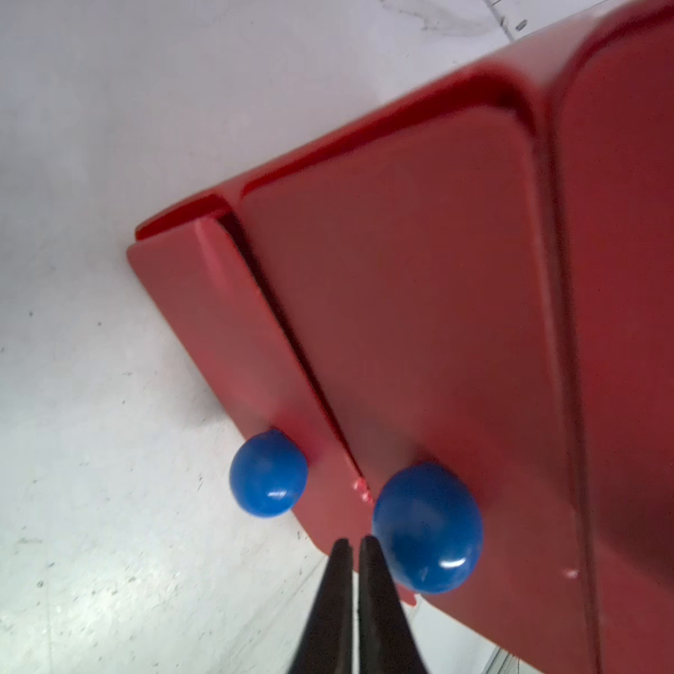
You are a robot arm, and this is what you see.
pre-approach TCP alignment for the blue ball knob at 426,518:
Right: 0.9 inches, up: 0.2 inches
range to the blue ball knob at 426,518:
3.9 inches
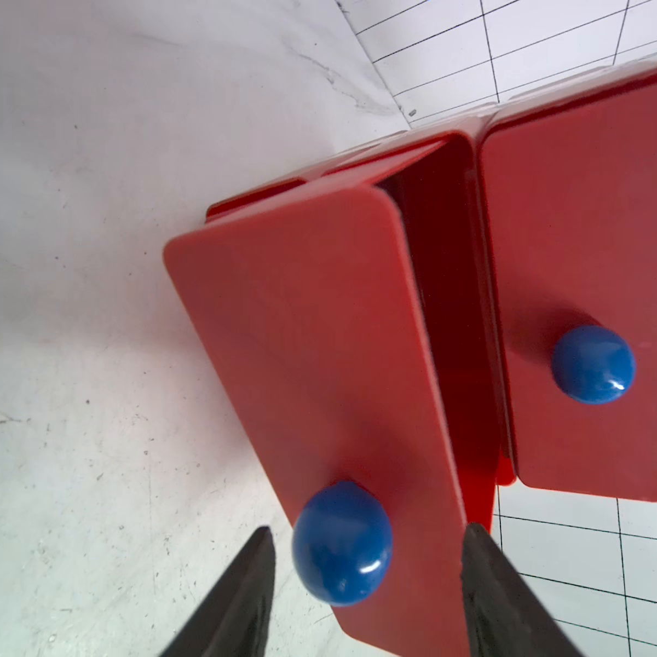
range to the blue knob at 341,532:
4.0 inches
